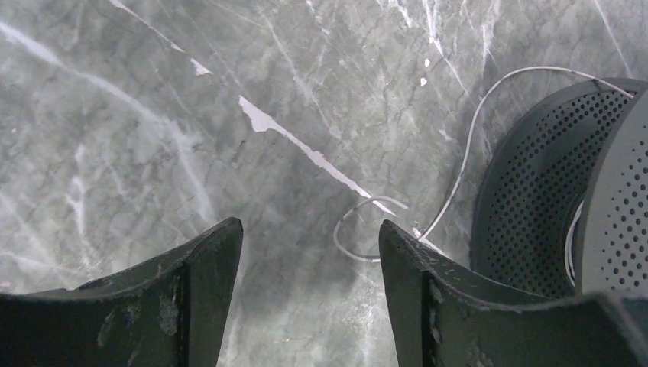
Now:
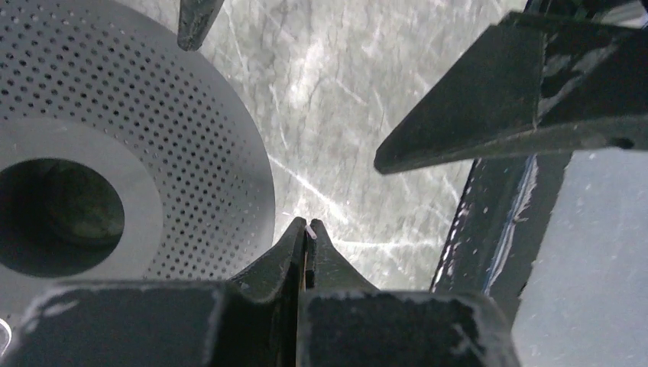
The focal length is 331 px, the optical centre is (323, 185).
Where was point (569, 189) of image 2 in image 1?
out of view
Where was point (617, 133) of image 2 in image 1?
moved
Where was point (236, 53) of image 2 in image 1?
out of view
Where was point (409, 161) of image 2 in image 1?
moved
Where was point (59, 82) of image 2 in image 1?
out of view
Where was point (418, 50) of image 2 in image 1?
out of view
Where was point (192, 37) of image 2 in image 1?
moved
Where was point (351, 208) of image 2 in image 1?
out of view
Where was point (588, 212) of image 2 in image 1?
out of view
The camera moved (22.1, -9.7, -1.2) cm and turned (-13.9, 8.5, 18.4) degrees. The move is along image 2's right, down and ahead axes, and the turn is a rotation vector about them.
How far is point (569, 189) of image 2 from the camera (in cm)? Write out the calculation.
Same point in image 1: out of view, so can't triangulate
Depth ~ 34.6 cm
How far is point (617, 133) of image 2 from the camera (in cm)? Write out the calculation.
Same point in image 1: it moved, so can't triangulate
Depth ~ 8.0 cm
